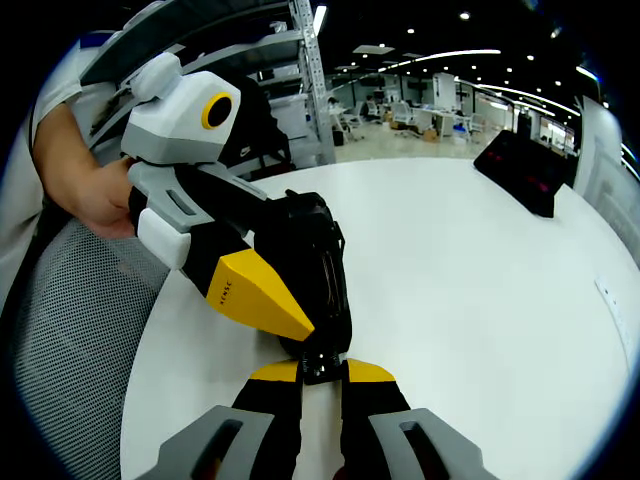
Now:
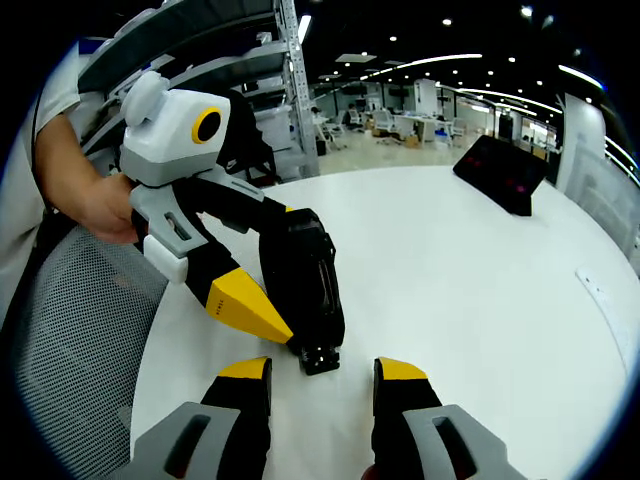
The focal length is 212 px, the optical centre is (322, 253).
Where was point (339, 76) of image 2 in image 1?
[357, 67]
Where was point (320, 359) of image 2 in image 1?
[321, 369]
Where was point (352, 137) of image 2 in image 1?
[370, 128]
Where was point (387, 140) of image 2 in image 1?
[405, 133]
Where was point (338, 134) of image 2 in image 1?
[356, 125]
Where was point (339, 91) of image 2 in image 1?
[357, 82]
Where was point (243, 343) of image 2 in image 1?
[238, 341]
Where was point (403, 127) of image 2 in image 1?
[421, 120]
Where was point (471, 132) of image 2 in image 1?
[489, 129]
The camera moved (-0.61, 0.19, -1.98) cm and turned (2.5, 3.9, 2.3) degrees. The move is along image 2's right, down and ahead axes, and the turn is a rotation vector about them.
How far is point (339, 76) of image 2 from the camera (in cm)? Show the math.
Match in image 1: (357, 67)
Lens distortion: too large to triangulate
Estimated depth ≈ 413.9 cm
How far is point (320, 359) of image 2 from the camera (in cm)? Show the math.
Match in image 1: (321, 369)
Lens distortion: too large to triangulate
Estimated depth ≈ 13.2 cm
